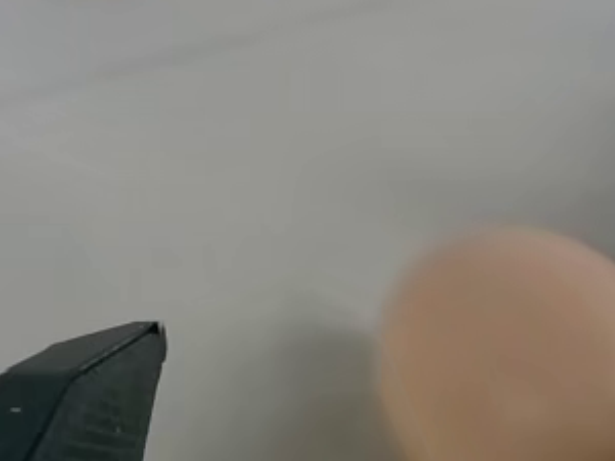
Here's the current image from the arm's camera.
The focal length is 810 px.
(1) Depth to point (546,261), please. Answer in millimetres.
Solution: about 99 millimetres
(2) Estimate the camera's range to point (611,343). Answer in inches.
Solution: about 3.5 inches
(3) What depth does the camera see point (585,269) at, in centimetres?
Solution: about 9.7 centimetres
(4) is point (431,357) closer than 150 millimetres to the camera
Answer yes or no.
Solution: yes
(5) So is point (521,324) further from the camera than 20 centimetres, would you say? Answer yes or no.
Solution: no
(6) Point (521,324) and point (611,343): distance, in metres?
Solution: about 0.010 metres
